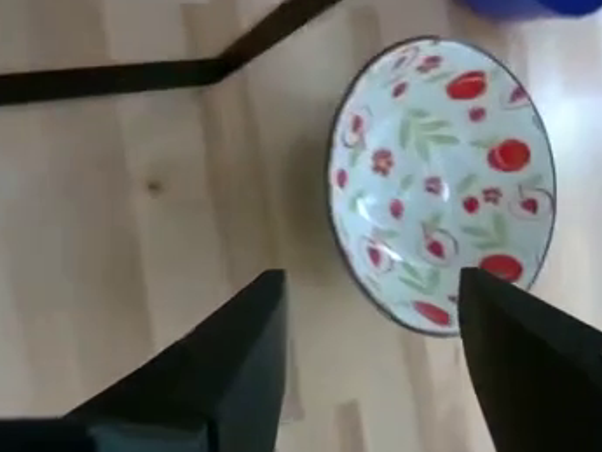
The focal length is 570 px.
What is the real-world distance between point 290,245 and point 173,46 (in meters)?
0.098

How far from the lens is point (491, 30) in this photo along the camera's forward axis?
312 millimetres

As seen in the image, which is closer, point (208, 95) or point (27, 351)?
point (27, 351)

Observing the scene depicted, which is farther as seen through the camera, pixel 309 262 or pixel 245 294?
pixel 309 262

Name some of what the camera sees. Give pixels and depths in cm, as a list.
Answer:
- floral bowl [440,180]: 28.0 cm

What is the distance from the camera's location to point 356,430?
0.892 ft

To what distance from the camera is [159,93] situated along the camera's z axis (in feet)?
0.757

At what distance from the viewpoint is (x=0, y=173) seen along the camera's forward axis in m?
0.207

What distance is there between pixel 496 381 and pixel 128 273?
169mm

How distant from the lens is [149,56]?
9.01 inches

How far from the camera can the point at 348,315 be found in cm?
27.0

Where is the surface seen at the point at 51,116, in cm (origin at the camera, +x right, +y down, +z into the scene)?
(-9.2, -4.1, 21.4)

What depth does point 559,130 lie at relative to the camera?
338 mm

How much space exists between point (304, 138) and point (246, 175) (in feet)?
0.109

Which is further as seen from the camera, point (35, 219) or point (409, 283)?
point (409, 283)

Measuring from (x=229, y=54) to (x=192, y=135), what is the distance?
38 millimetres

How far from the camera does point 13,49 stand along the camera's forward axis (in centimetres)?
20.8

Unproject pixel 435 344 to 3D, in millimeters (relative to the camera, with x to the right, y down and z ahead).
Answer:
(70, 61, 293)
